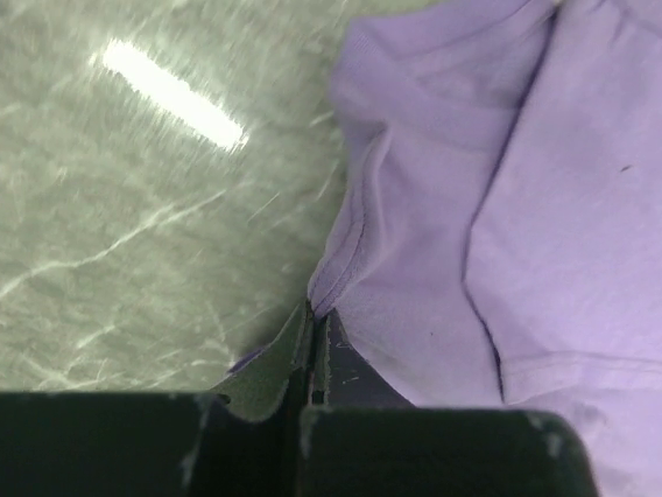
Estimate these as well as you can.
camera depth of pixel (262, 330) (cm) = 24
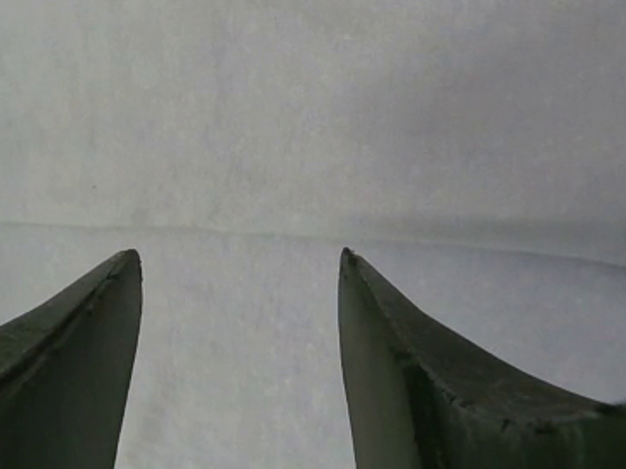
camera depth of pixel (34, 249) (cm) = 27
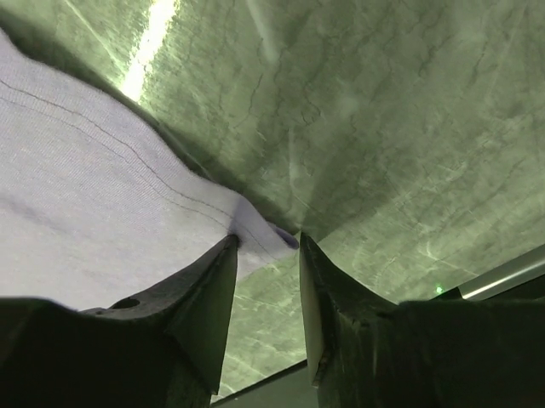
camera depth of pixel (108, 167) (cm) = 12
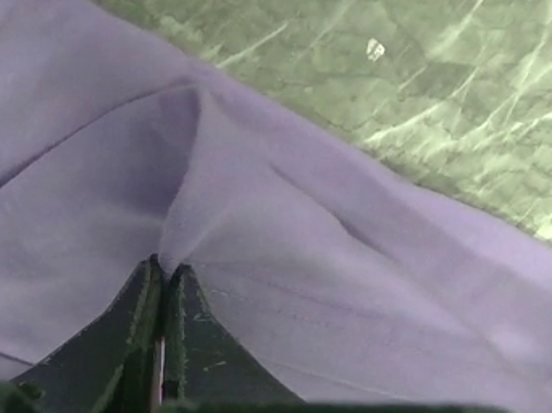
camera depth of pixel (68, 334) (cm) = 20
